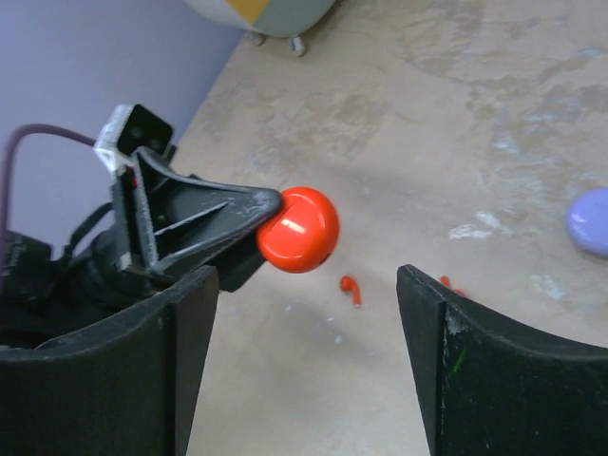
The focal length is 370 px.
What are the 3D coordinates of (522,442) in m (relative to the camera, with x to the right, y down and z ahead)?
(0.039, 0.038, 0.067)

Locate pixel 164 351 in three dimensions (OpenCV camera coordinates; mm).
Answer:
(-37, 31, 95)

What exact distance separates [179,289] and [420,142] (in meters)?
0.329

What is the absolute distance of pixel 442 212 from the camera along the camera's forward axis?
344 mm

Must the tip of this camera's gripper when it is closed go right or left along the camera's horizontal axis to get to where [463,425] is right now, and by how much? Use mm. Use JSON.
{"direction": "right", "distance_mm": 37}

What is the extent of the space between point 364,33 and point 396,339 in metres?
0.398

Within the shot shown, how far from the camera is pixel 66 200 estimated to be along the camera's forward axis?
0.624 meters

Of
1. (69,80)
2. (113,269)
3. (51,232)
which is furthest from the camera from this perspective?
(51,232)

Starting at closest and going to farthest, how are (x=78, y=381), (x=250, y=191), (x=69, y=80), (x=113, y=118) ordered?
1. (x=78, y=381)
2. (x=250, y=191)
3. (x=113, y=118)
4. (x=69, y=80)

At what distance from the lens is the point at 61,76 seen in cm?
55.7

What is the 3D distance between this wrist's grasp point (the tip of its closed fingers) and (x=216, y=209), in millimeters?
94

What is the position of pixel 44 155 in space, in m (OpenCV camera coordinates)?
(-0.419, -0.122, 0.580)

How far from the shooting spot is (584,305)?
259mm

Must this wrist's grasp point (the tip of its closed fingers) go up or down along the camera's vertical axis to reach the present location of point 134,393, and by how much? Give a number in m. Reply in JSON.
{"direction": "down", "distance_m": 0.019}

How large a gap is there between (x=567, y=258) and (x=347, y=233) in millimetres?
196

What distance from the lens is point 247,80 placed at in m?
0.620

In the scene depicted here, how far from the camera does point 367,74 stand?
464 millimetres

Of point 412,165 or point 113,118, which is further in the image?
point 412,165

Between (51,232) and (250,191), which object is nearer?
(250,191)

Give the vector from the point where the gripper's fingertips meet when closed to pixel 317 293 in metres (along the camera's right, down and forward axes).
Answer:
(0.009, 0.047, 0.240)

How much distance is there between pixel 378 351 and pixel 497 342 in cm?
27.2

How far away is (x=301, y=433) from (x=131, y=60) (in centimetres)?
61.2

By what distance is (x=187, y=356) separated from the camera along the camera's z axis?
0.371 ft

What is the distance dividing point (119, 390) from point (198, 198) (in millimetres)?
170

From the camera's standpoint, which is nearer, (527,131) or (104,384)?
(104,384)

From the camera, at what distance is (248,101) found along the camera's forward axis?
1.951 feet

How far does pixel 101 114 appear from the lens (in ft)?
2.001
